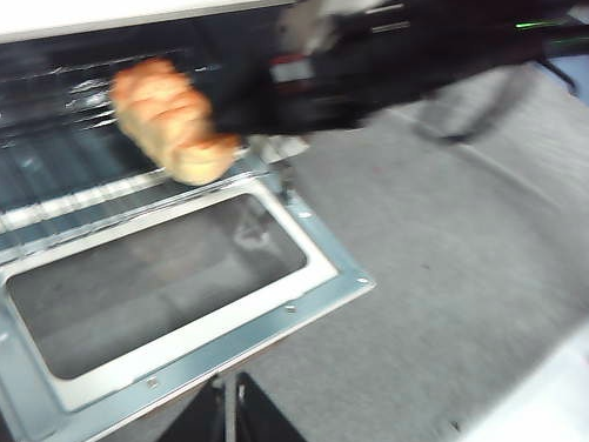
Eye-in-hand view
Prompt: Does the width of the orange-tan bread at (164, 114) exceed 9.8 centimeters?
A. No
B. Yes
Response: A

Prompt: Length of the orange-tan bread at (164, 114) (longest side)?
A. 10.4 centimeters
B. 6.0 centimeters
Response: A

Prompt: depth of the orange-tan bread at (164, 114)
A. 18.8 centimeters
B. 148.4 centimeters
C. 37.4 centimeters
D. 74.5 centimeters
Response: C

